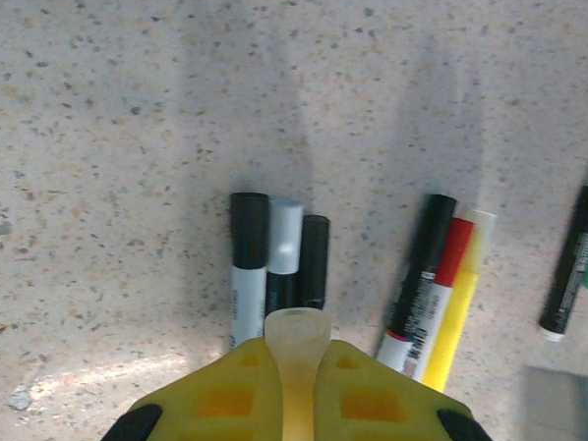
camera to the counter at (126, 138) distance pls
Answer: approximately 144 millimetres
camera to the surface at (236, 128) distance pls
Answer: approximately 160 millimetres
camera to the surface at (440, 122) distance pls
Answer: approximately 202 millimetres
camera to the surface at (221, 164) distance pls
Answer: approximately 161 millimetres
